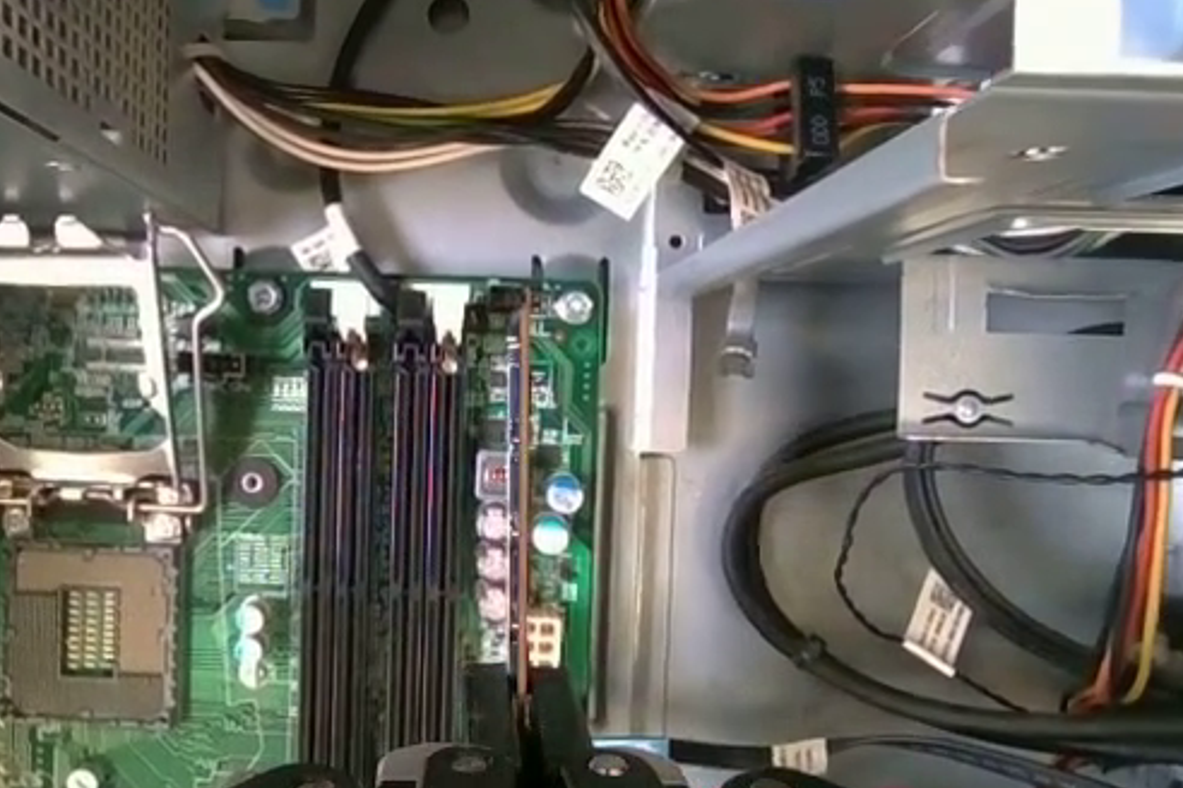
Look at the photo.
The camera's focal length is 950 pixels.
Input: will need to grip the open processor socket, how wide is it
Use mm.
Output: 39 mm
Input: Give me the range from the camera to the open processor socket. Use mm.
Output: 223 mm
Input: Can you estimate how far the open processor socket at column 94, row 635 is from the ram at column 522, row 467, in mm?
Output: 108 mm
